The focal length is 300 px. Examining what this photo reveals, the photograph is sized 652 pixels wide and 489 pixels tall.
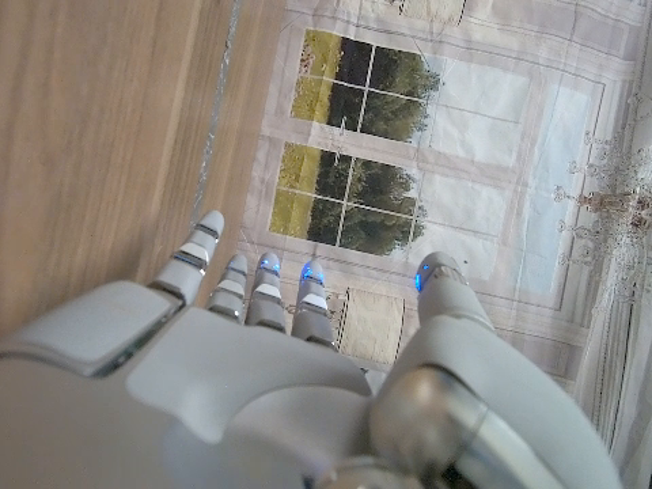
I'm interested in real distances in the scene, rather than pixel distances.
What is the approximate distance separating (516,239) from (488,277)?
8.3 cm

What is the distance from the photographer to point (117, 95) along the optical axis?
13.3cm

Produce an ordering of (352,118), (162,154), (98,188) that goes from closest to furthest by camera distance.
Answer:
(98,188) → (162,154) → (352,118)

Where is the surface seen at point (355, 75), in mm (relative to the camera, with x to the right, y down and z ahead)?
(49, -279, 557)

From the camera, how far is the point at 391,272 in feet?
1.835

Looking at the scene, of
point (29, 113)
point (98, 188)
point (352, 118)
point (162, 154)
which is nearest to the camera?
point (29, 113)

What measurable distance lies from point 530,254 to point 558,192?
0.118 meters

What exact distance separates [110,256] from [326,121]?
46.5 cm

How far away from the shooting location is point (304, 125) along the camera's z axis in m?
0.545

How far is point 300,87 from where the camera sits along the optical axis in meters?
0.547

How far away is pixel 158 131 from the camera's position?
6.95 inches

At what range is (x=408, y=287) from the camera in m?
0.562

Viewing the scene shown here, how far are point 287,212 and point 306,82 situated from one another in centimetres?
21.8

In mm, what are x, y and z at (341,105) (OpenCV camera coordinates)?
(25, -230, 554)

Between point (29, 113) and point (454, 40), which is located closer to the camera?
point (29, 113)

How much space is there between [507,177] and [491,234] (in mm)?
100

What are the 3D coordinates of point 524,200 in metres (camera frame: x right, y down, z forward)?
(0.360, -0.073, 0.590)

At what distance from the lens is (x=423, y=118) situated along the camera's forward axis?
1.863 ft

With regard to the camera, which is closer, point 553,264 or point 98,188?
point 98,188

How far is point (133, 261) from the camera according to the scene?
0.175m

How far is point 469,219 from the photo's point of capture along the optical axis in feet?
1.893

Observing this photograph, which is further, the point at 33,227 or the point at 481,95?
the point at 481,95

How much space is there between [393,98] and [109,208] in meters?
0.528
